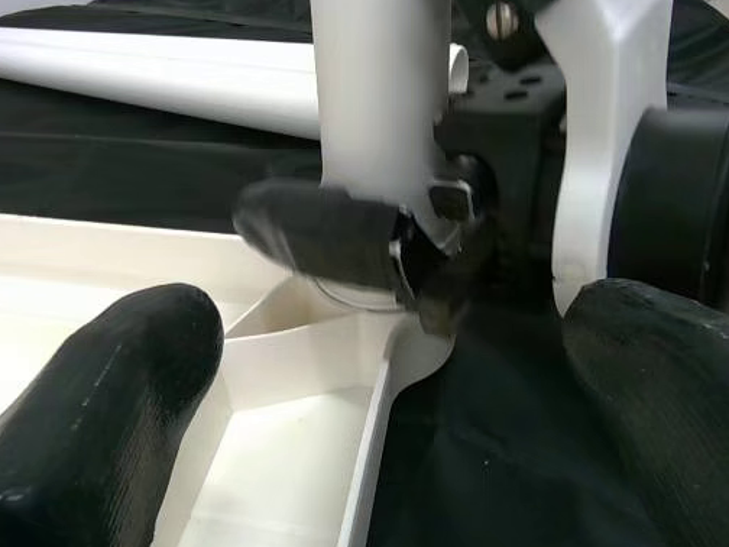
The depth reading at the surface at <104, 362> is 66 mm.
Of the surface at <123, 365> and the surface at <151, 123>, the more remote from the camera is the surface at <151, 123>.
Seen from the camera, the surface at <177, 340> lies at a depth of 81 mm.
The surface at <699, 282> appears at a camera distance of 112 mm.
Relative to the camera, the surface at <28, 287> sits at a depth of 227 mm.
